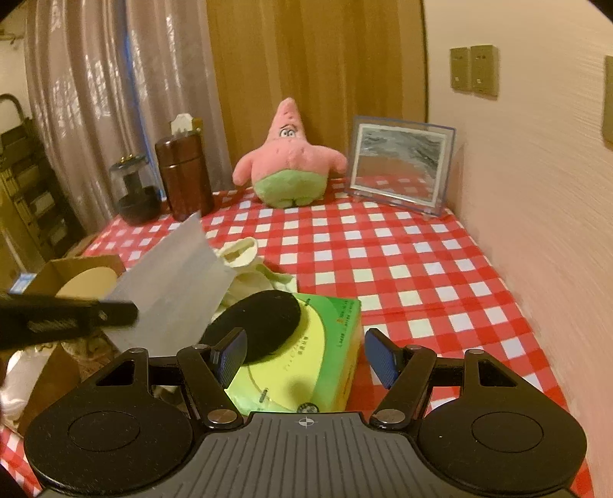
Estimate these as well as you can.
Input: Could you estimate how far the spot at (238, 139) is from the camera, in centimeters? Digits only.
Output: 64.5
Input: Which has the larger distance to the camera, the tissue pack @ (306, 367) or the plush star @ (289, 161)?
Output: plush star
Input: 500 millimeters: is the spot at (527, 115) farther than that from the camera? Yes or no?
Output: No
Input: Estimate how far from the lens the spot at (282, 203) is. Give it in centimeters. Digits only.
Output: 58.1
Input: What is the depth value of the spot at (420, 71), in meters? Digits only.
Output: 0.518
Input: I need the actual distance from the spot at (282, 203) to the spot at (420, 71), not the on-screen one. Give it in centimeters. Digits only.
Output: 46.1
